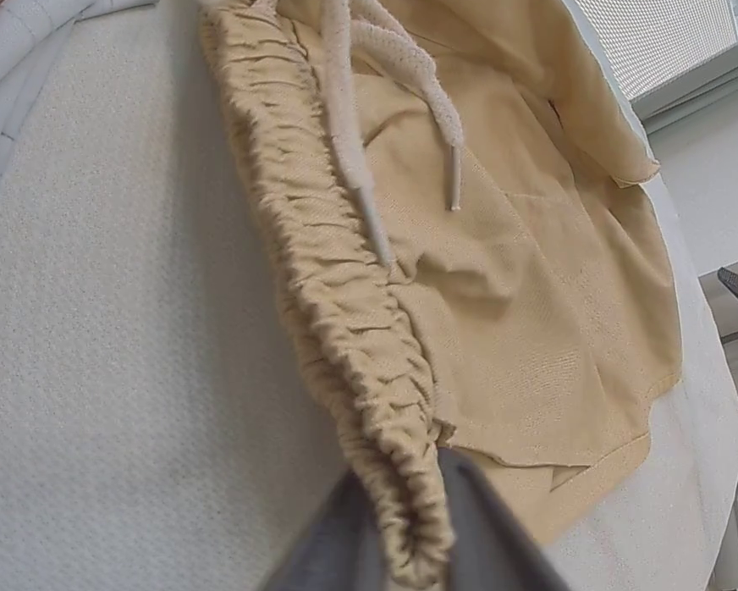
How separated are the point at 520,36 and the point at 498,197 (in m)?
0.098

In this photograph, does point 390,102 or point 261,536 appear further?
point 390,102

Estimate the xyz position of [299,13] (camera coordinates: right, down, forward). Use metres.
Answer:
(-0.020, -0.073, 0.100)

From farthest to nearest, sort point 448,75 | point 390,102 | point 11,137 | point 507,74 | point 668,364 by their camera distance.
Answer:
point 668,364, point 507,74, point 448,75, point 390,102, point 11,137

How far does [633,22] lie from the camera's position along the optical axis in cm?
130.9

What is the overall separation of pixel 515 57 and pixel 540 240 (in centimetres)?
9.7

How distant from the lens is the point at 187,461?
0.284 ft

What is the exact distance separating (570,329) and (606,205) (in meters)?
0.202

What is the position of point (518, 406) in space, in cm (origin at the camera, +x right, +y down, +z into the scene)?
(5.0, 3.9, 14.5)

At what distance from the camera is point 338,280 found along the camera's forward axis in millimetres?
82

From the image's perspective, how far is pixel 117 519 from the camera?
7.4cm

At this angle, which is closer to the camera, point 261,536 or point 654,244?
point 261,536

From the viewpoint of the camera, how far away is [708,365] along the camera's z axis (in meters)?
0.580

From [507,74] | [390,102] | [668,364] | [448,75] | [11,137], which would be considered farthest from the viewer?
[668,364]

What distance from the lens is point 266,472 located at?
9.8 centimetres

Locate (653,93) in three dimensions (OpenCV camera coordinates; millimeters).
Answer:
(1270, -869, 1578)

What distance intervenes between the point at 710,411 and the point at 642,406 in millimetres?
394

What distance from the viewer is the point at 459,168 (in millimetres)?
137

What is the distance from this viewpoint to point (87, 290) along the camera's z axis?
82mm

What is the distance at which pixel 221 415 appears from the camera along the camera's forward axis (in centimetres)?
9.4

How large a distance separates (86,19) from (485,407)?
0.509ft

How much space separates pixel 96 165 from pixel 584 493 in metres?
0.216
